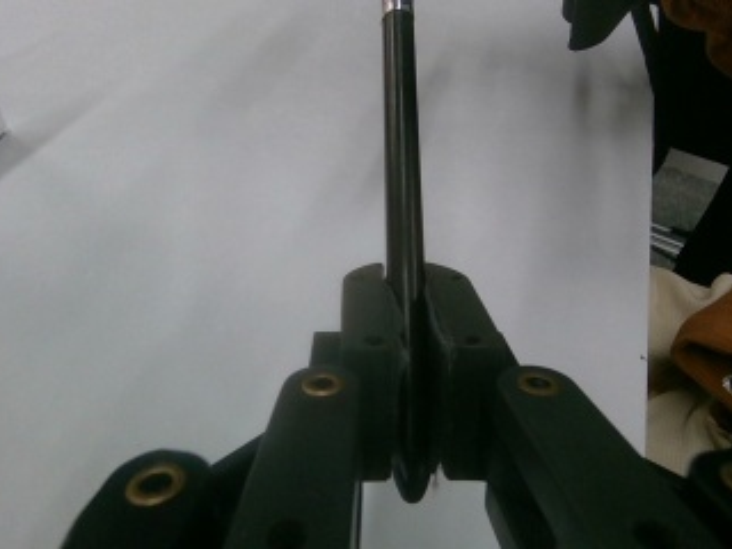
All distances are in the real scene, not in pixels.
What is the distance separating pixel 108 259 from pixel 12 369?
5.3cm

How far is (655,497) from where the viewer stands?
0.052 meters

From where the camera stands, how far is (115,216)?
20.9 centimetres

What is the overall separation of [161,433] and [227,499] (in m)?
0.111

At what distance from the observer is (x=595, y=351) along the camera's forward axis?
0.212 m

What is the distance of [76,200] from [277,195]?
0.087m

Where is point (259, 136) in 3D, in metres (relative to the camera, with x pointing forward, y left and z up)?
(0.259, 0.056, 0.073)

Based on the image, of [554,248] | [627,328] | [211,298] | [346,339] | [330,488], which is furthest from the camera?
[554,248]

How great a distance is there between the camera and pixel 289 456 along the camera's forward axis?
0.058 metres

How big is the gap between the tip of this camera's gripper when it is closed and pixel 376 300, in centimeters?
1.9

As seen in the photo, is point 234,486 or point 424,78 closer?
point 234,486

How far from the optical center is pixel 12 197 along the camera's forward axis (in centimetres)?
20.5

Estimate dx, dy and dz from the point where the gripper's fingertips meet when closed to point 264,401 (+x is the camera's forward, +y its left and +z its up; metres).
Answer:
(0.058, 0.043, -0.037)

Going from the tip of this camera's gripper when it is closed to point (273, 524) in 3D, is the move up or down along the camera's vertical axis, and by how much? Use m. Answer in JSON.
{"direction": "down", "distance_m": 0.017}

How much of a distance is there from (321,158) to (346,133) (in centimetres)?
2.8

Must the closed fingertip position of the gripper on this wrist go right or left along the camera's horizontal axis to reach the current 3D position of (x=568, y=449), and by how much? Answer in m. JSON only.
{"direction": "right", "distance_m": 0.016}

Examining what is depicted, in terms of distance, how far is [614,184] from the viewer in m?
0.288

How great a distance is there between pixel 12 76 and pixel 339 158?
17.5 centimetres

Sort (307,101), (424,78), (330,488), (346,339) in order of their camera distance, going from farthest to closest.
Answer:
1. (424,78)
2. (307,101)
3. (346,339)
4. (330,488)

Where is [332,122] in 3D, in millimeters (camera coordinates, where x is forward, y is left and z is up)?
(277, 19, 85)

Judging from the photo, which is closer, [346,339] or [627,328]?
[346,339]

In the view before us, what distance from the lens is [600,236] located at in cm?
25.8

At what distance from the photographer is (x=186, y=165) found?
0.773 feet

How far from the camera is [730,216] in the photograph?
1.482ft

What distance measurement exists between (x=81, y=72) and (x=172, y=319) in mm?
171

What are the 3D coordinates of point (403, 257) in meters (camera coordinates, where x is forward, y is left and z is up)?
(0.105, -0.008, 0.004)

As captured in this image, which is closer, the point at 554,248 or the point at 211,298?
the point at 211,298
